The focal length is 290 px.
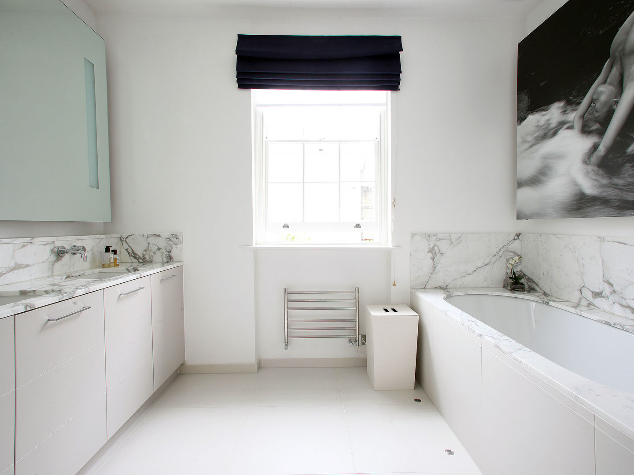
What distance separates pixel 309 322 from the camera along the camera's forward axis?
225cm

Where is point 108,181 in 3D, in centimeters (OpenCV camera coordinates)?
(-148, -40, 208)

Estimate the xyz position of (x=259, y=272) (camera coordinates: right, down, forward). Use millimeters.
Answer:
(-447, 272, 2267)

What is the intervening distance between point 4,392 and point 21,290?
51cm

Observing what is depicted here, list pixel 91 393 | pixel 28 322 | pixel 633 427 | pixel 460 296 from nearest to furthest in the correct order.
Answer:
pixel 633 427
pixel 28 322
pixel 91 393
pixel 460 296

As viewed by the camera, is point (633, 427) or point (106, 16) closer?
point (633, 427)

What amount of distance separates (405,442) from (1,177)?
2.33 meters

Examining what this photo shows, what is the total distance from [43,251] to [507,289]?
117 inches

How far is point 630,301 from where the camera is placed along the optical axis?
148cm

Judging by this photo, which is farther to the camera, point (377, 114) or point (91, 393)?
point (377, 114)

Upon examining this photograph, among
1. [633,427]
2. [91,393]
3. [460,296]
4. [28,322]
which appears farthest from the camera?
[460,296]

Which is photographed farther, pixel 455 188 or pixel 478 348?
pixel 455 188

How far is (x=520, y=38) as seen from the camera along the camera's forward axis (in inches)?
86.9

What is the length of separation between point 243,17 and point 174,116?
0.88 metres

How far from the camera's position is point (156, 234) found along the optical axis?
2.18m

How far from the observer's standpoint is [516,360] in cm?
108

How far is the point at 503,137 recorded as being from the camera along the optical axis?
222 cm

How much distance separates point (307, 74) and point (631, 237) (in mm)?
2159

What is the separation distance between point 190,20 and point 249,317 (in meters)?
2.23

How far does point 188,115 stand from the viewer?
2.16 m

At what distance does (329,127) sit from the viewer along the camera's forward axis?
92.0 inches

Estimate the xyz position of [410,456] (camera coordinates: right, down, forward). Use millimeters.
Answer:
(439, 1033, 1379)

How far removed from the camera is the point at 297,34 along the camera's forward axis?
7.07 feet
